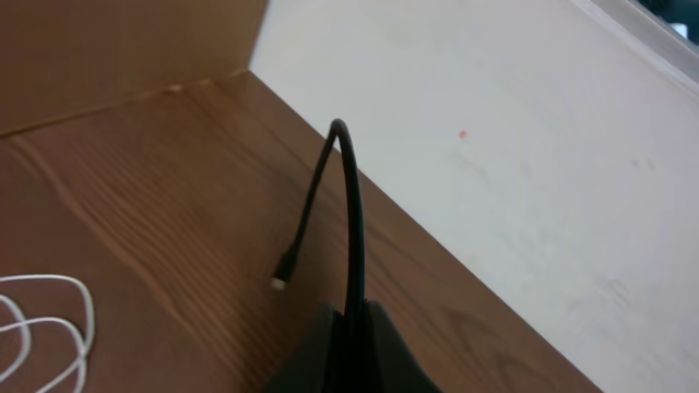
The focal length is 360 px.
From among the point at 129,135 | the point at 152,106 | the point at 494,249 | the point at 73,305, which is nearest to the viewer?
the point at 73,305

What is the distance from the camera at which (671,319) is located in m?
0.449

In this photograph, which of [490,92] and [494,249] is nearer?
[490,92]

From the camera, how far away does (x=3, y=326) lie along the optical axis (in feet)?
0.926

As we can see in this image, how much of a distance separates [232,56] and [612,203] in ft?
1.878

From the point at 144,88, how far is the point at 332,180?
0.941 feet

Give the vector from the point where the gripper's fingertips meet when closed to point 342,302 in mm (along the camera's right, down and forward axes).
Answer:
(-12, 97, 342)

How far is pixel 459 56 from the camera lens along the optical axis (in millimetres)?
438

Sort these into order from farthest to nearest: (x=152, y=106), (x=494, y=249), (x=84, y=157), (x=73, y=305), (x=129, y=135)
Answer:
(x=494, y=249), (x=152, y=106), (x=129, y=135), (x=84, y=157), (x=73, y=305)

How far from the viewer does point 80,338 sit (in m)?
0.298

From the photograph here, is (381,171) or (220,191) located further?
(381,171)

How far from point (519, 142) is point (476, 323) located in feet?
0.871

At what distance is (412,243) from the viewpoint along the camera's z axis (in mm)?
551

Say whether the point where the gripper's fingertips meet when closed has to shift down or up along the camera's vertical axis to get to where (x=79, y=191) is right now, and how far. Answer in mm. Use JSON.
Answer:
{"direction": "up", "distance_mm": 39}

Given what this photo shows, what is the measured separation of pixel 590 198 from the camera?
1.424 ft

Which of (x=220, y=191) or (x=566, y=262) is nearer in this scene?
(x=220, y=191)

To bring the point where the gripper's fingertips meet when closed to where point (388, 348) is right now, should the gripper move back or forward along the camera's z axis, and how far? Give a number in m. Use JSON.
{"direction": "back", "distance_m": 0.027}

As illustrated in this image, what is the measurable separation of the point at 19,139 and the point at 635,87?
0.650 metres

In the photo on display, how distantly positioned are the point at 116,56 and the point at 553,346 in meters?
0.733

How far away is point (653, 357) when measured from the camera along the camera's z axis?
0.484 m

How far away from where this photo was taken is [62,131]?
39.9 centimetres

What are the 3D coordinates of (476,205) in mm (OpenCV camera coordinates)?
(181, 13, 517)

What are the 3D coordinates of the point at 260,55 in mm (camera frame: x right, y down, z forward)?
(-155, -239, 595)

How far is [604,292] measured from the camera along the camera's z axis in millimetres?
477

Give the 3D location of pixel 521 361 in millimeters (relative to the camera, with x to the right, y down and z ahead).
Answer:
(246, 240, 512)

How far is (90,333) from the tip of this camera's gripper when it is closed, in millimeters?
316

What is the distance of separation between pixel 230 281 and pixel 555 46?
43.8cm
